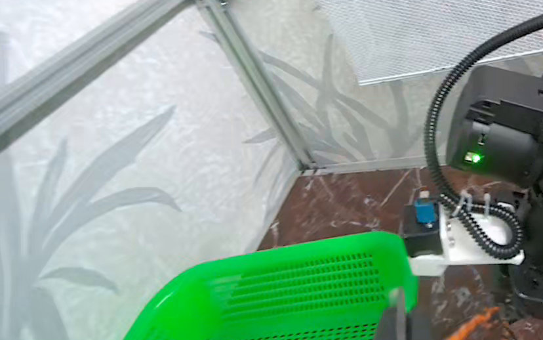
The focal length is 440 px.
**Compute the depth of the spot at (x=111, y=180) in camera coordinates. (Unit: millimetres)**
Roughly 686 millimetres.

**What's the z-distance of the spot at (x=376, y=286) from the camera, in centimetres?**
Roughly 57.0 centimetres.

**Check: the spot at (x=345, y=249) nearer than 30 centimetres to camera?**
Nope.

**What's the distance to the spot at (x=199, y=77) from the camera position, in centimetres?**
Roughly 78.5 centimetres.

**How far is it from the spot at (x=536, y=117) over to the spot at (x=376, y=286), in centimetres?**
Roughly 36.2 centimetres.

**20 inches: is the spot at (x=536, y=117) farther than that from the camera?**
Nope.

